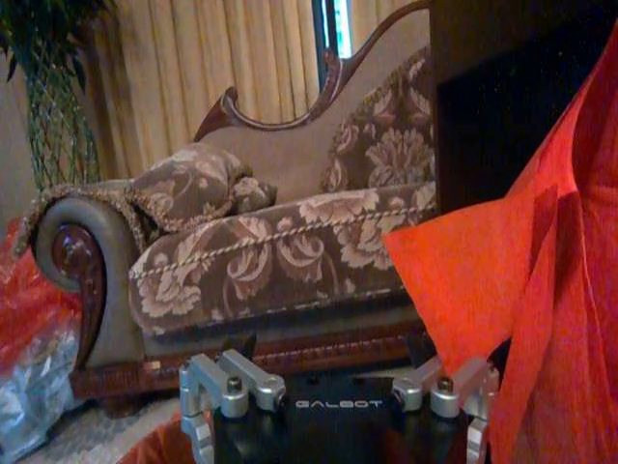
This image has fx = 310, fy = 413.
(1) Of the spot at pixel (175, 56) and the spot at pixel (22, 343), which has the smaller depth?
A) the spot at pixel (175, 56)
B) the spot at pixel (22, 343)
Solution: B)
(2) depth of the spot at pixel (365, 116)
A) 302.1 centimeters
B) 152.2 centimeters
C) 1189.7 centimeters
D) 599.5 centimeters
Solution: B)
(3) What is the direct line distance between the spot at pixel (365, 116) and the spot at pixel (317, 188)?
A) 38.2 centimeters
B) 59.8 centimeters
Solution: A)
